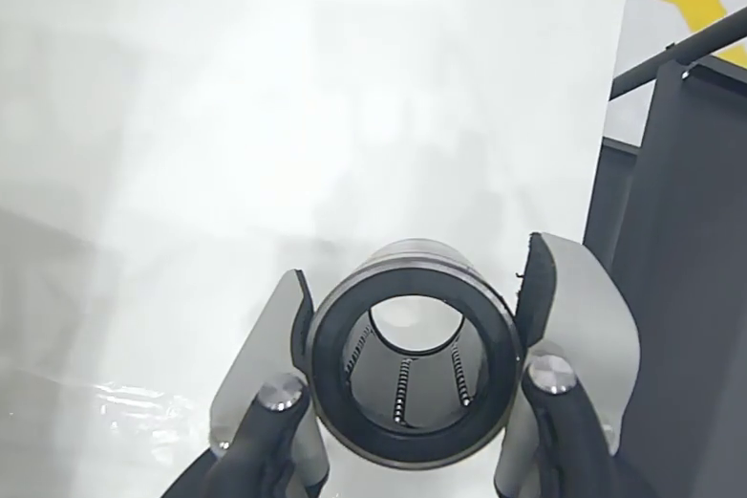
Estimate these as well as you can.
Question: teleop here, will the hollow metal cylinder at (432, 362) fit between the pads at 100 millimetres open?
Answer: yep

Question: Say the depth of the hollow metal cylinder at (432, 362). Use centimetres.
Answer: I'd say 14.2 centimetres.

